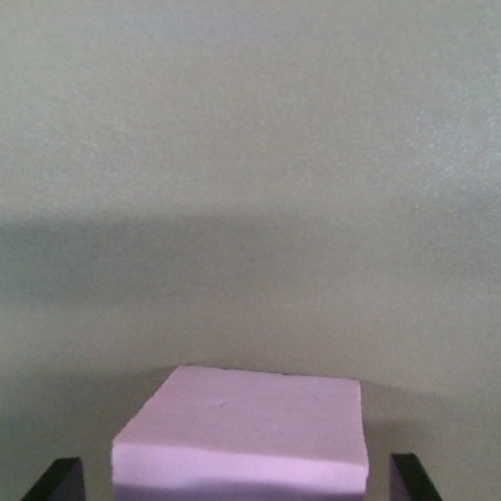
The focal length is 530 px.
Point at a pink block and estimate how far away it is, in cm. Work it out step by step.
Position in the image: (240, 466)
Edge pixels: (112, 480), (364, 483)
Apparent size = sqrt((364 - 112)^2 + (483 - 480)^2) = 252 px
Real size ≈ 6.1 cm
Distance = focal length * real size / apparent size = 530 * 6.1 / 252 = 12.8 cm
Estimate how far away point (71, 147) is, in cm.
17.6
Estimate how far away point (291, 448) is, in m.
0.13
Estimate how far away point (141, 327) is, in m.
0.18
